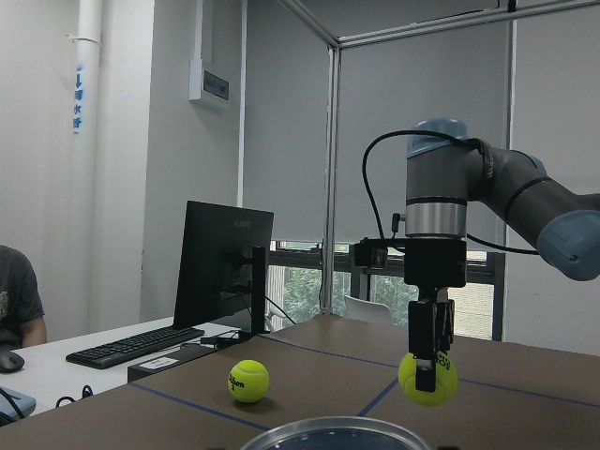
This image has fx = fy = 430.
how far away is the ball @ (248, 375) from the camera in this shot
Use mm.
711 millimetres
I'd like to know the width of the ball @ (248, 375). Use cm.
6.6 centimetres
